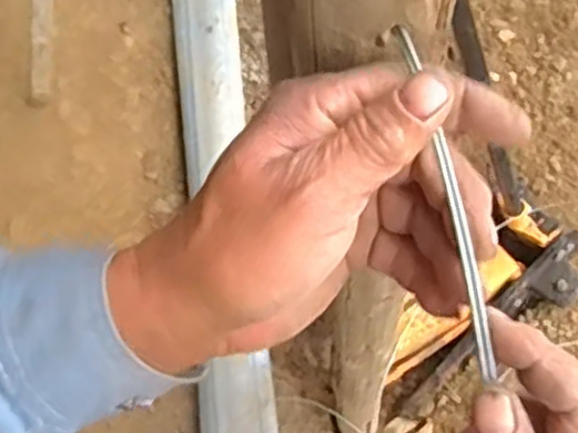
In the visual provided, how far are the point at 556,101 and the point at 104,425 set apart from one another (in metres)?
1.213

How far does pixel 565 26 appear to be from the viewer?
1911 mm

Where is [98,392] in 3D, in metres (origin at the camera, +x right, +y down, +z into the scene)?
(-0.073, 0.067, 0.320)

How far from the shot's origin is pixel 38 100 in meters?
1.874

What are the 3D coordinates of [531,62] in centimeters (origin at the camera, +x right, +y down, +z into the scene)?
(57.2, -36.3, 187.9)

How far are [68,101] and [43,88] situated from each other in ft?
0.225

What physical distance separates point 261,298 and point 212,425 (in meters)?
1.340

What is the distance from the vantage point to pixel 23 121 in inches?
73.92

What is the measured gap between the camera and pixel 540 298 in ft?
5.461

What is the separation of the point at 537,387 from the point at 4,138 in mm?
1769

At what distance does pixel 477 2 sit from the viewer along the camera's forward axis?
1.982m

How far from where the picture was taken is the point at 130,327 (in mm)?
294

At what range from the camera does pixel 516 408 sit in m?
0.279

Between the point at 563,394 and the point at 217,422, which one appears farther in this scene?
the point at 217,422

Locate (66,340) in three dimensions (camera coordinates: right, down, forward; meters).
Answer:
(-0.080, 0.045, 0.303)

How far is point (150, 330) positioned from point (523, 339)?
13.1 cm

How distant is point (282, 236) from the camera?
10.74 inches

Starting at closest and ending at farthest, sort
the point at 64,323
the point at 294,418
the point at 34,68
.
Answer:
the point at 64,323, the point at 294,418, the point at 34,68

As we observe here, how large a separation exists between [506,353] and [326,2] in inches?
5.38

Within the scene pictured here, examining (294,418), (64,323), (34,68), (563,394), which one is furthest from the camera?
(34,68)

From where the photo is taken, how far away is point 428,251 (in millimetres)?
309

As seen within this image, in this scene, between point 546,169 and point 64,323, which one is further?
point 546,169
